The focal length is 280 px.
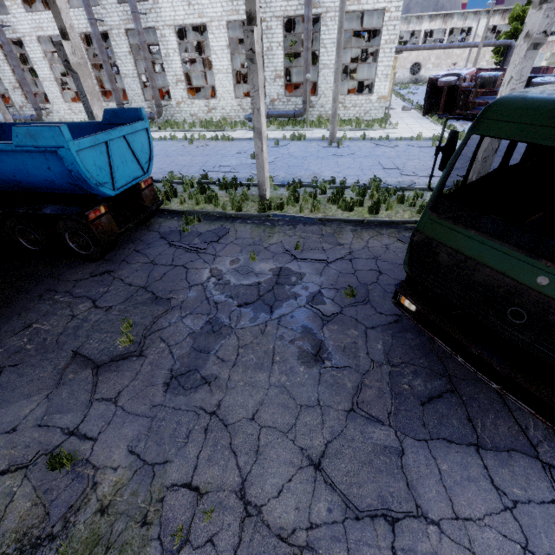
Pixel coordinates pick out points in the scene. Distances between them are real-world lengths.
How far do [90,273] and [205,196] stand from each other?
4791 mm

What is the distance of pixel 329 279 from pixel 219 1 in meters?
26.2

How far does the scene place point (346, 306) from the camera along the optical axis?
5.76m

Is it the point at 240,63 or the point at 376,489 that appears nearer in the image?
the point at 376,489

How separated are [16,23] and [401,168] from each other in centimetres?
3567

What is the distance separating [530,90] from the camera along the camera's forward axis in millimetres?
2941

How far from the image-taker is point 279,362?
15.6ft

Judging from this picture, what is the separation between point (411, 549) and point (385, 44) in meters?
27.8

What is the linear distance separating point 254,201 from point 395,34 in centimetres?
2027

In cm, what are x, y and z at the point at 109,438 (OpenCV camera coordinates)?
(-233, 224, 386)

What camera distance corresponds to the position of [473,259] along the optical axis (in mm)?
3064

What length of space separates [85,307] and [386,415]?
20.5 feet

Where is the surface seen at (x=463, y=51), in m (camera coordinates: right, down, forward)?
(33.18, -40.30, 49.50)

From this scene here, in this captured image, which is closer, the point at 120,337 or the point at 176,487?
the point at 176,487

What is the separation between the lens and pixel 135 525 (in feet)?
10.2

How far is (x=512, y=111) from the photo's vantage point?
2777 mm

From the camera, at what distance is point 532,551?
282cm

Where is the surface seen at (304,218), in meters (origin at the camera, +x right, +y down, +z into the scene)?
(0.88, -1.91, 8.93)

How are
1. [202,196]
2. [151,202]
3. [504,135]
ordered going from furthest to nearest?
1. [202,196]
2. [151,202]
3. [504,135]

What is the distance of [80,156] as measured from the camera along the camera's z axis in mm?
5770

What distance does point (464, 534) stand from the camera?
295 centimetres

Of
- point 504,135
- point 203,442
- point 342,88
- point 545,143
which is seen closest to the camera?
point 545,143

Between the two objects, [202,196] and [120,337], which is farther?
[202,196]
